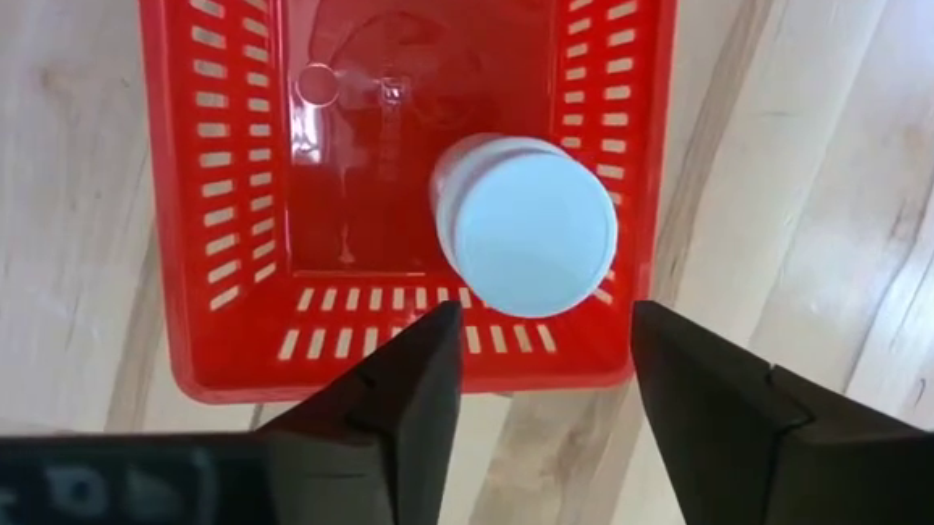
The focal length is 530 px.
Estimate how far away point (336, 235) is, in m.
0.173
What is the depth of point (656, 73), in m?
0.125
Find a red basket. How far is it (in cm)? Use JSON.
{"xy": [517, 49], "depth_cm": 17.0}
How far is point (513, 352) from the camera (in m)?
0.146
